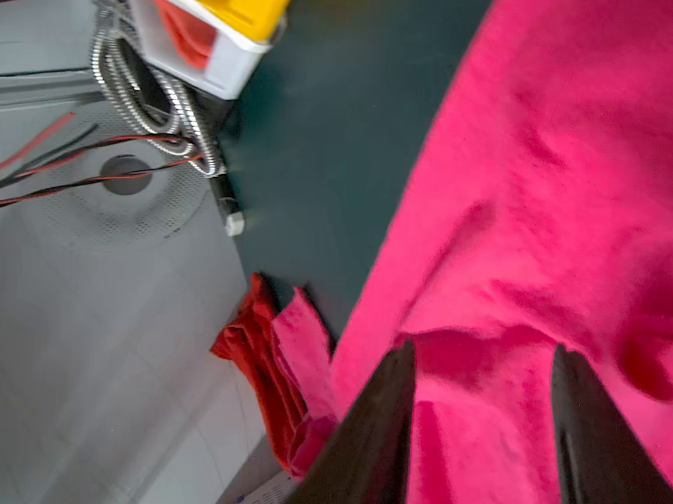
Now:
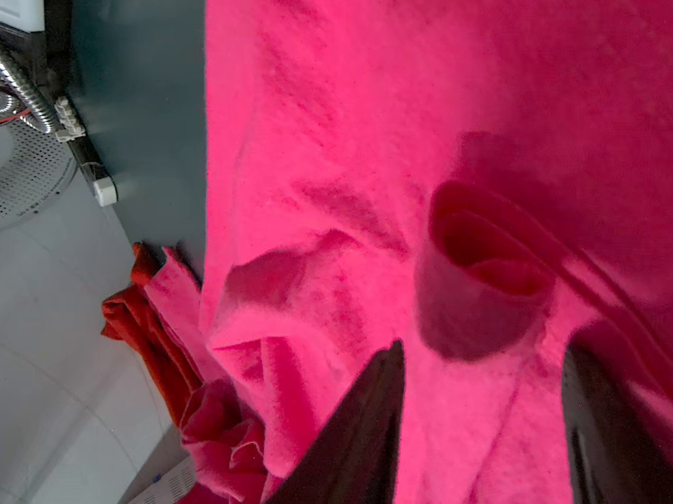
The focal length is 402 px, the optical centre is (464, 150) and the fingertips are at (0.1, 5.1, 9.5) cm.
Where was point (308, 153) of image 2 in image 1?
[525, 265]
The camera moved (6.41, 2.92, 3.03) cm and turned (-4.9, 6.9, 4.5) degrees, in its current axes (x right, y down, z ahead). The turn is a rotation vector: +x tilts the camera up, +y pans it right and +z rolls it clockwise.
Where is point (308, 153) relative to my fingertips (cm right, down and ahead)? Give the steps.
Match in image 1: (525, 265)
Lens distortion: small
With the camera's turn undone = (525, 265) rotated by (4.9, -6.9, -4.5) degrees = (483, 224)
Parallax in x = 483 - 308 = 175 px
Pixels from centre = 483 - 464 = 19 px
Depth = (focal length × move right - pixels from centre × move ahead) / parallax = (402 × 6.41 - 19 × 3.03) / 175 = (2576.82 - 57.57) / 175 = 2519.25 / 175 = 14.4 cm
Right of the camera = (x - centre x) × depth / focal length = (308 - 464) × 14.4 / 402 = -5.6 cm
Down from the camera = (y - centre y) × depth / focal length = (153 - 150) × 14.4 / 402 = 0.1 cm
From the fingertips = (right, down, depth) - fingertips = (-5.6, 0.1, 14.4) - (0.1, 5.1, 9.5) = (-5.7, -5.0, 4.9) cm
Between the fingers? no
